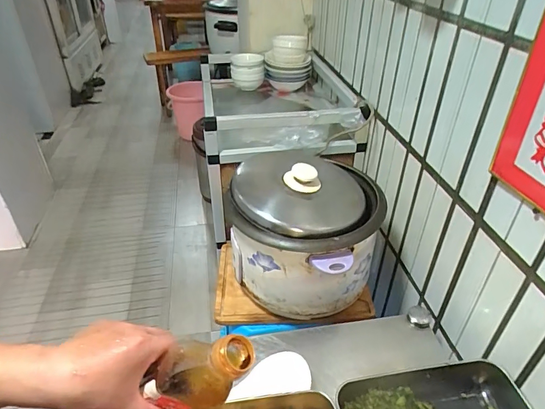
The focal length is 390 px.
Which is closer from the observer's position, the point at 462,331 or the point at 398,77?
the point at 462,331

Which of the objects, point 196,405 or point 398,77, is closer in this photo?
point 196,405

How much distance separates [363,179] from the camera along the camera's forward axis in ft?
2.65

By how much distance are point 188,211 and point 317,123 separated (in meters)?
1.08

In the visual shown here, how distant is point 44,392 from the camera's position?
0.33 metres

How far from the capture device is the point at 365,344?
2.136ft

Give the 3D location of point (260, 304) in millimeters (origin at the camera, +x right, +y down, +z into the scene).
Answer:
(-25, 200, 779)

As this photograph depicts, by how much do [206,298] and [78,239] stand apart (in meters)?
0.65

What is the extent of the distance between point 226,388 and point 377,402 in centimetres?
29.4

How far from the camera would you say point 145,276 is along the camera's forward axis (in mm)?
1509

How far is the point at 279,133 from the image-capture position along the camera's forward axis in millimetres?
984

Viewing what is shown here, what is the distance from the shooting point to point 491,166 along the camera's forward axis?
554mm

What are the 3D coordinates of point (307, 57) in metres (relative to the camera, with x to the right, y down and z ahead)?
(0.122, -0.511, 1.357)

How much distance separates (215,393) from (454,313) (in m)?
0.51

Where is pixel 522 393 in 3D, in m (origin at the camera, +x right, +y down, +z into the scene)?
(0.344, 0.261, 0.536)

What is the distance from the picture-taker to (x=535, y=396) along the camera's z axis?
517 millimetres

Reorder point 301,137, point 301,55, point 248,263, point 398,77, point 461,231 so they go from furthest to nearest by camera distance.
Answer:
point 301,55
point 301,137
point 398,77
point 248,263
point 461,231

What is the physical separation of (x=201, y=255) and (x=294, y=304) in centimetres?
94.7

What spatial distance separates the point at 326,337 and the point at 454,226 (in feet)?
0.96

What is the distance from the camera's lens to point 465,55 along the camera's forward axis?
611mm

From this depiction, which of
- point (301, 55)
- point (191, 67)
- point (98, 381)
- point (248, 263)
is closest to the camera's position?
point (98, 381)

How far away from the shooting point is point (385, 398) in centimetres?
55.2

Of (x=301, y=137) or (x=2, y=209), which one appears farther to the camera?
(x=2, y=209)
